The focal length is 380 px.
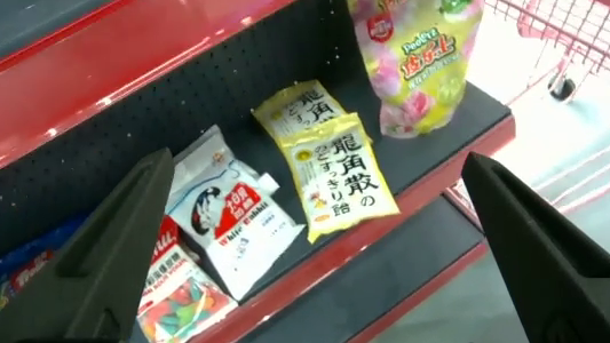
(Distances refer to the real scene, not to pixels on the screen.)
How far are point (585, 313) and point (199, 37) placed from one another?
0.192 m

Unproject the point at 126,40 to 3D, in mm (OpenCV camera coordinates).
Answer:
(-88, -64, 185)

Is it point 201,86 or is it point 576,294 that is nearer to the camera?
point 576,294

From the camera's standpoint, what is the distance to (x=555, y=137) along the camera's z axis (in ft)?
3.595

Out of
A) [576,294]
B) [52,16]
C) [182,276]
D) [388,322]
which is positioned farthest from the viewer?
[388,322]

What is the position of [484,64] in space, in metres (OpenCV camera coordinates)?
(0.532, -0.316, 1.154)

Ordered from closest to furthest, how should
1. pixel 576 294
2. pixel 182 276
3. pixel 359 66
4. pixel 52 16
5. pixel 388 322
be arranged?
pixel 576 294 < pixel 52 16 < pixel 182 276 < pixel 359 66 < pixel 388 322

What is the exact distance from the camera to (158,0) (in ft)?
0.608

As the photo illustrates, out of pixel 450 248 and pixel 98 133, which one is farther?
pixel 450 248

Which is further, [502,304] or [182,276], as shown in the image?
[502,304]

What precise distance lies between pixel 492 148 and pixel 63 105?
60.0cm

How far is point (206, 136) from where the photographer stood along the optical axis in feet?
2.133

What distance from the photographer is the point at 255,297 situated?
20.05 inches

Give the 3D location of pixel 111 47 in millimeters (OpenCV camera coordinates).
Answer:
(-94, -60, 183)

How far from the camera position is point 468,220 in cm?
91.9

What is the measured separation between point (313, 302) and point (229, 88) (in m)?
0.524

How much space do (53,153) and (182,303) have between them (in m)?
0.281

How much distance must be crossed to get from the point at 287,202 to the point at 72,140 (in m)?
0.321

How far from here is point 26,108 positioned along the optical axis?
17.6cm

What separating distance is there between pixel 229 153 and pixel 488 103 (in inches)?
16.47

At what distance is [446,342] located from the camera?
0.887m

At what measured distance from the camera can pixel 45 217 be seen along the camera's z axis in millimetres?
581

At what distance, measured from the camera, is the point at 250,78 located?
638 millimetres
